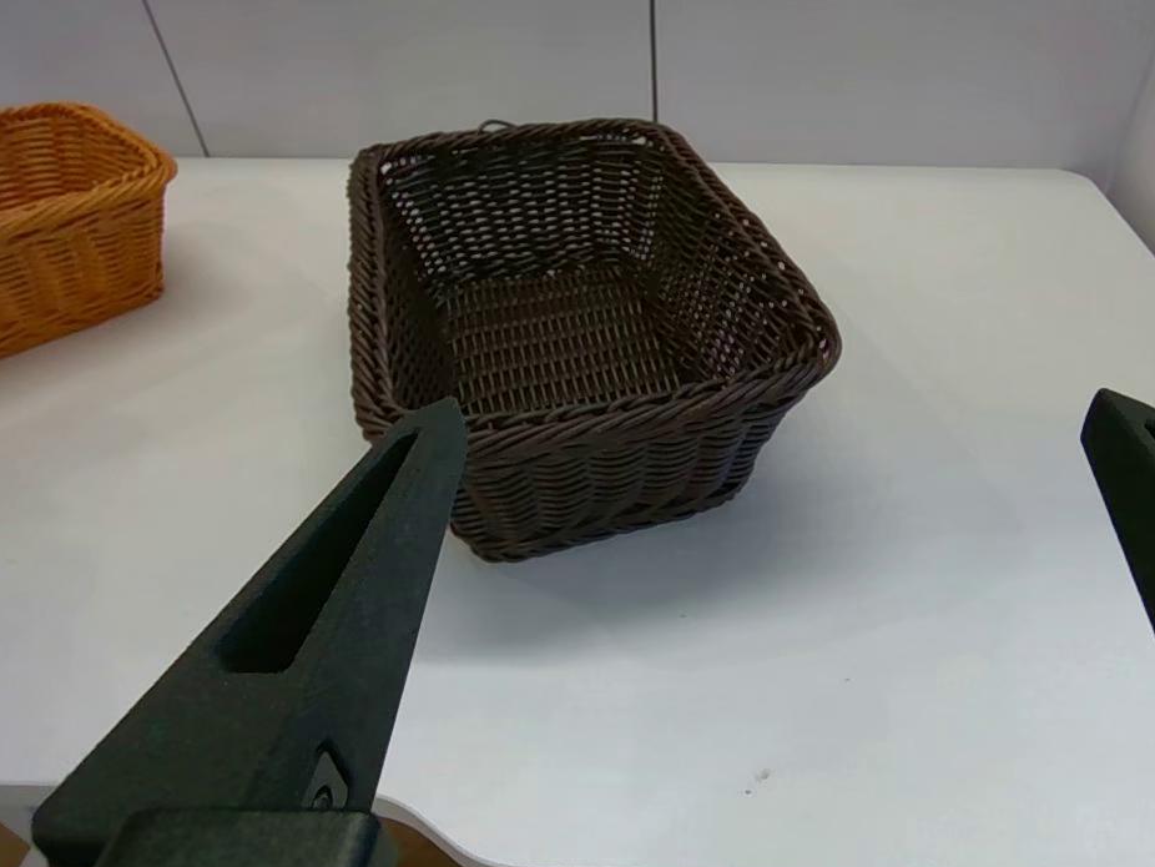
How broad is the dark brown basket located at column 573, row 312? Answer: Close to 20.3 centimetres.
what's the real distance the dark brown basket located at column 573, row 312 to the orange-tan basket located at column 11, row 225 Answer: 31.2 centimetres
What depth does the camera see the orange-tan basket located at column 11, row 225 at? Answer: Roughly 44.4 centimetres.
